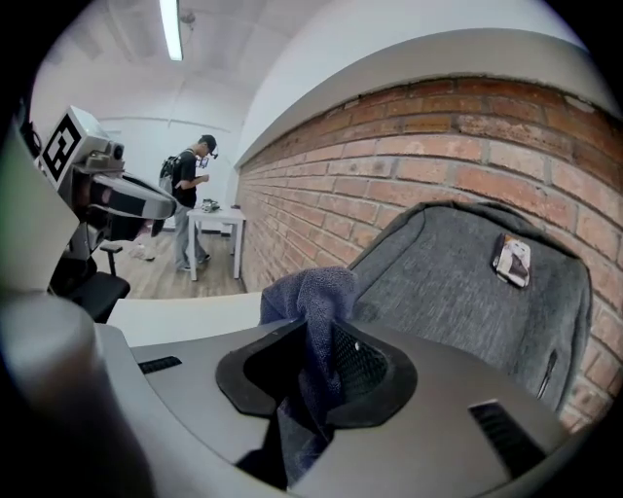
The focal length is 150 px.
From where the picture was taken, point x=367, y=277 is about 14.6 cm away.
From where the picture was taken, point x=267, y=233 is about 90.0 cm away.
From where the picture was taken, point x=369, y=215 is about 33.9 cm away.
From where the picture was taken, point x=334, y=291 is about 11.0 cm away.
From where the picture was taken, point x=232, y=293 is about 144.1 cm away.
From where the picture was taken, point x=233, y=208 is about 188.8 cm away.
